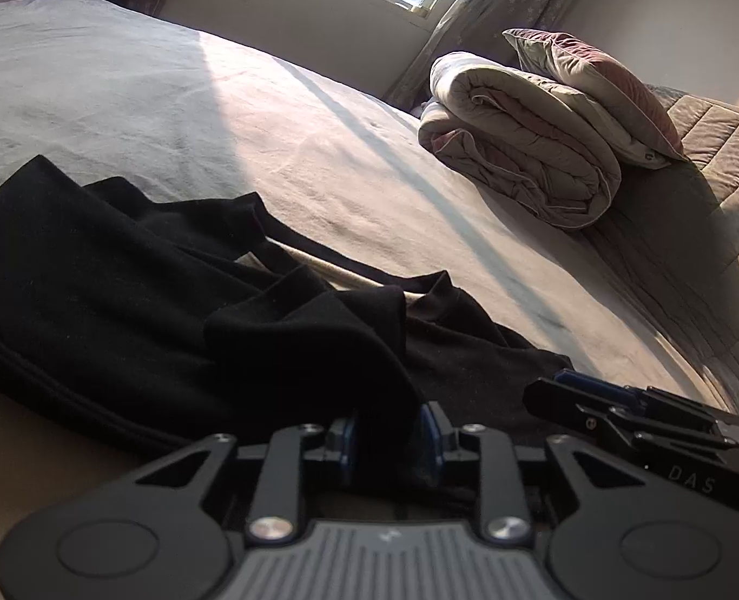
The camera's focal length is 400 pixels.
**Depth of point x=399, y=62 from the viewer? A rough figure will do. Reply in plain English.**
2.0 m or so.

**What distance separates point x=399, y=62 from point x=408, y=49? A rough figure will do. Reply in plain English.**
roughly 0.1 m

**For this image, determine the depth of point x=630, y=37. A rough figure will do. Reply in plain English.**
I'd estimate 1.3 m.

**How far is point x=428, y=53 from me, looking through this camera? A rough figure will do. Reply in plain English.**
Roughly 1.9 m.

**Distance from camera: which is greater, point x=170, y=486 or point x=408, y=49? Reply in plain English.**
Probably point x=408, y=49.

